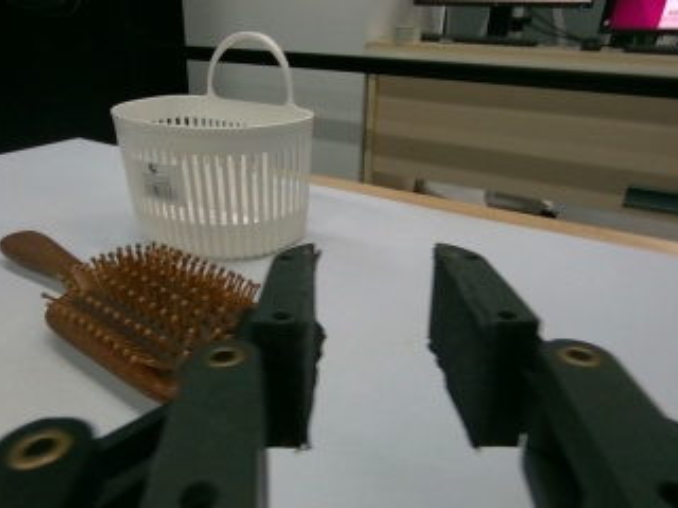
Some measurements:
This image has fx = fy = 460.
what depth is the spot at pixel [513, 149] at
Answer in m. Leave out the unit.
1.392
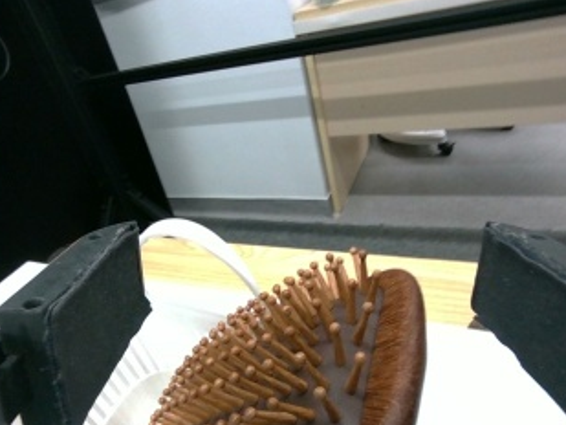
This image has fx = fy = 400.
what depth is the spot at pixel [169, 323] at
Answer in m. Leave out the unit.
0.361
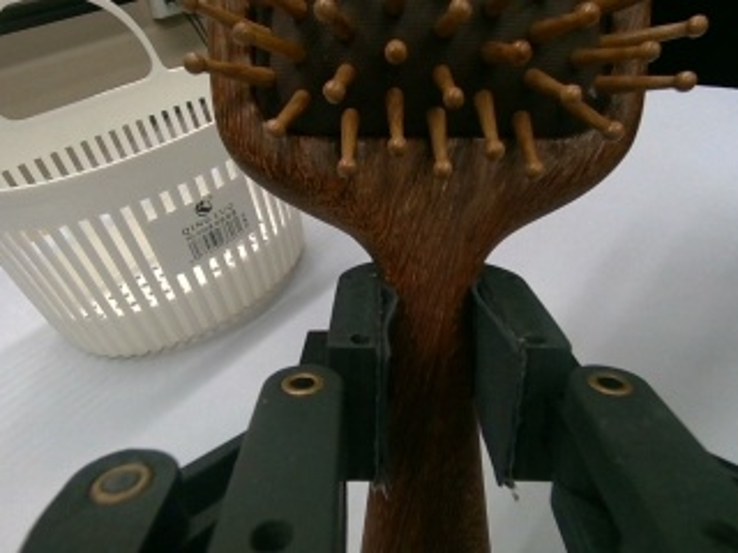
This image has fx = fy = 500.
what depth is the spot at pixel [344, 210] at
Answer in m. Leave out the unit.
0.082
